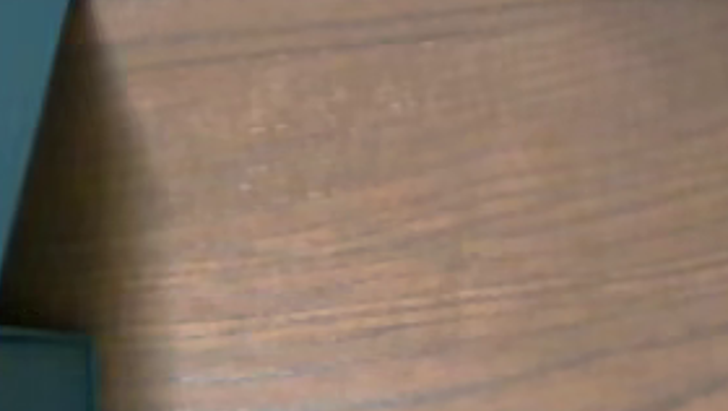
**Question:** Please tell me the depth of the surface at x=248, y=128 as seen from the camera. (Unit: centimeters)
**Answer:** 35.2 cm

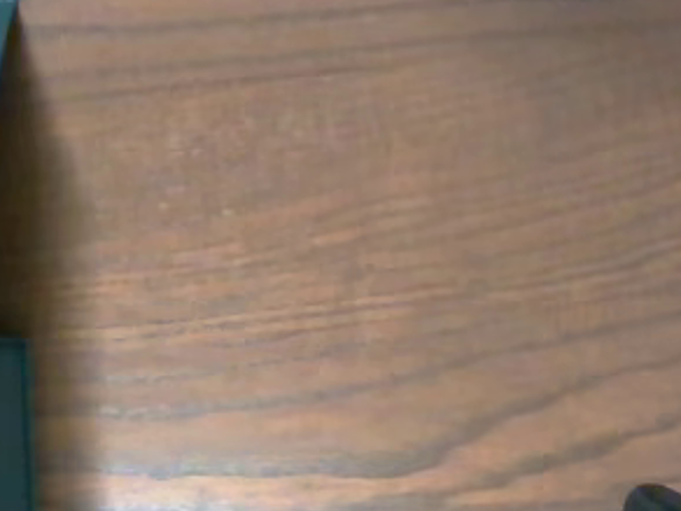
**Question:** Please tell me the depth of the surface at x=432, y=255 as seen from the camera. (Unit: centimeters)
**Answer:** 33.4 cm

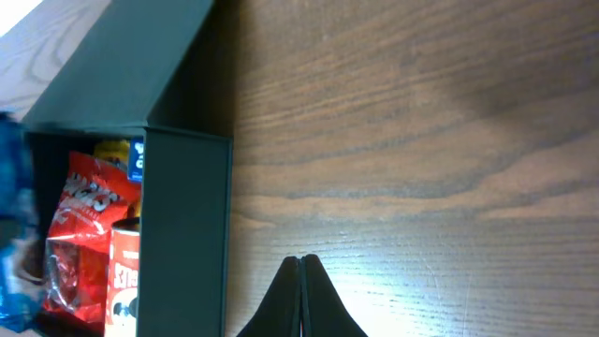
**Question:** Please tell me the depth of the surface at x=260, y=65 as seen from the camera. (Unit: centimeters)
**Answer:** 24.8 cm

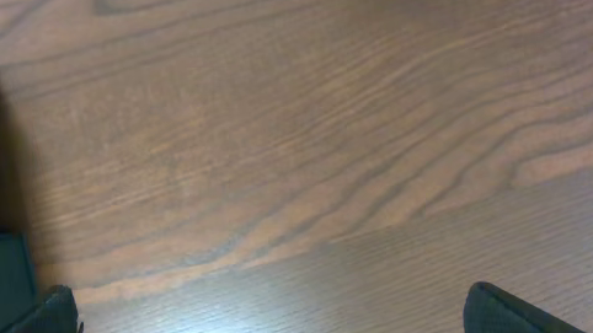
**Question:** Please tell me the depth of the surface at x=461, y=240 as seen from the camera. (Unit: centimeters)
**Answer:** 31.7 cm

